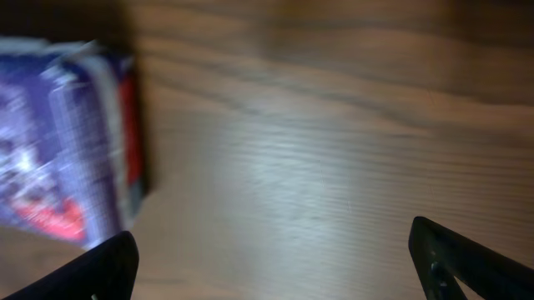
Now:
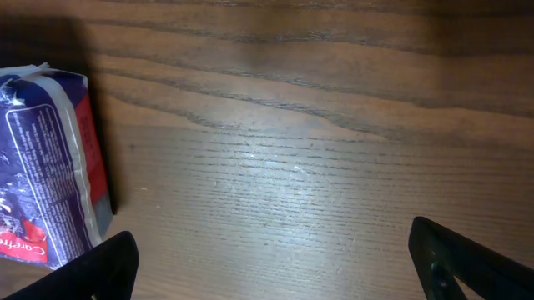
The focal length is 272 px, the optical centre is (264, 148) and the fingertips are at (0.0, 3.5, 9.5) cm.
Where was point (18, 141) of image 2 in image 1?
[63, 120]
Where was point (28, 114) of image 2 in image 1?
[73, 94]
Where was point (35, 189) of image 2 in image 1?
[75, 168]
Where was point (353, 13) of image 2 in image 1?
out of view
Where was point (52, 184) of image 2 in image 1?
[91, 164]
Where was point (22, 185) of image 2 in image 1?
[64, 164]
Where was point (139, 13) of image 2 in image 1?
out of view
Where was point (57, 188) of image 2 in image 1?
[96, 169]
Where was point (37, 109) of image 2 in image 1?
[82, 89]
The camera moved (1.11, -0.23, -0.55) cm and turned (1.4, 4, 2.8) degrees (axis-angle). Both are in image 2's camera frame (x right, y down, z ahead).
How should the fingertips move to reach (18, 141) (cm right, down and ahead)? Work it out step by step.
Same point in image 1: (63, 120)
Lens distortion: small
Without the rotation = (63, 120) rotated by (-1.4, -4, -2.8) degrees = (31, 136)
Shift in x = 31 - 18 = 13 px
Pixels from centre = 31 - 264 = -233 px
Depth = (focal length * move right - pixels from centre * move ahead) / shift = (272 * 1.11 - (-233) * (-0.55)) / 13 = (301.92 - 128.15) / 13 = 173.77 / 13 = 13.4 cm
Right of the camera ~ -12.3 cm
Down from the camera ~ -0.4 cm
From the fingertips = (right, down, depth) - fingertips = (-12.3, -0.4, 13.4) - (0.0, 3.5, 9.5) = (-12.3, -3.9, 3.9) cm
If I closed now, would that point be between the fingertips? no
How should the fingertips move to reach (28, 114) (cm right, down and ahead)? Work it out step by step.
Same point in image 1: (73, 94)
Lens distortion: small
Without the rotation = (73, 94) rotated by (-1.4, -4, -2.8) degrees = (42, 108)
Shift in x = 42 - 28 = 14 px
Pixels from centre = 42 - 264 = -222 px
Depth = (focal length * move right - pixels from centre * move ahead) / shift = (272 * 1.11 - (-222) * (-0.55)) / 14 = (301.92 - 122.1) / 14 = 179.82 / 14 = 12.8 cm
Right of the camera = (x - centre x) * depth / focal length = (28 - 264) * 12.8 / 272 = -11.1 cm
Down from the camera = (y - centre y) * depth / focal length = (114 - 148) * 12.8 / 272 = -1.6 cm
From the fingertips = (right, down, depth) - fingertips = (-11.1, -1.6, 12.8) - (0.0, 3.5, 9.5) = (-11.1, -5.1, 3.3) cm
If I closed now, would that point be between the fingertips? no
